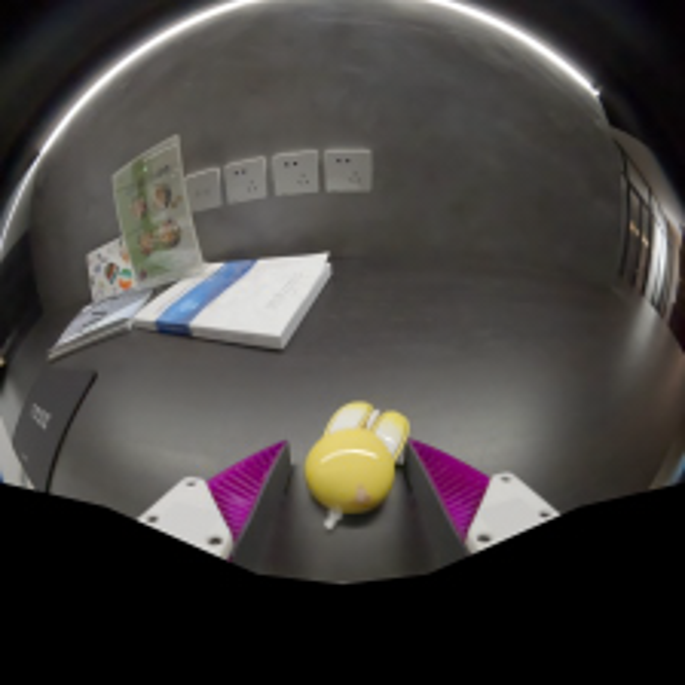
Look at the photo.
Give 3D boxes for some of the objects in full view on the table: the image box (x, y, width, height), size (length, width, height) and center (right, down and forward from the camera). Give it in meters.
1. yellow rabbit toy: [306, 401, 104, 128]; [0.087, 0.052, 0.052]; [0.010, 0.080, 0.163] m

